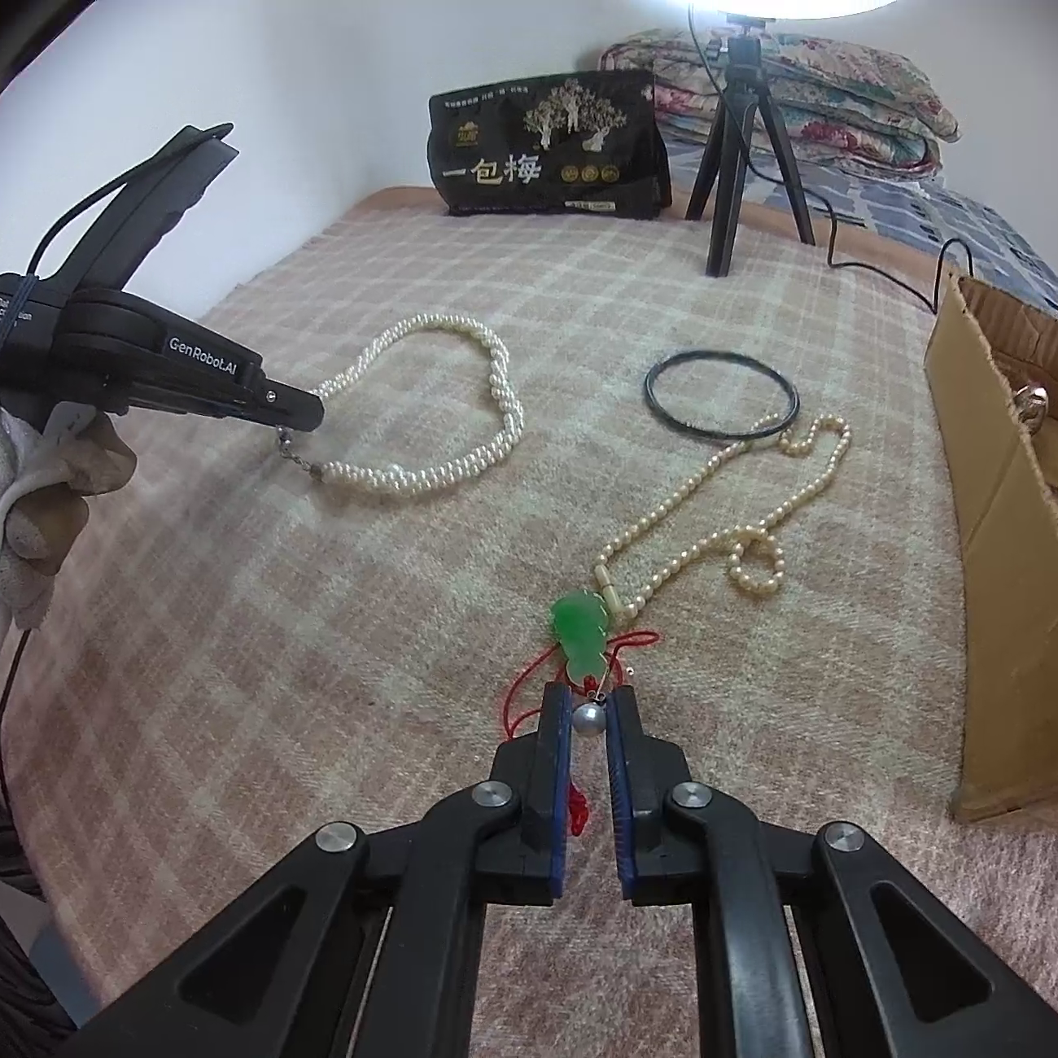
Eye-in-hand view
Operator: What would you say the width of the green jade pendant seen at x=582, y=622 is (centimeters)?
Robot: about 1.5 centimeters
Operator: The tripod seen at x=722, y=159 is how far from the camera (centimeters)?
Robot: about 25.7 centimeters
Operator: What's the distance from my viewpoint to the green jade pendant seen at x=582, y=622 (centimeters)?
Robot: about 15.0 centimeters
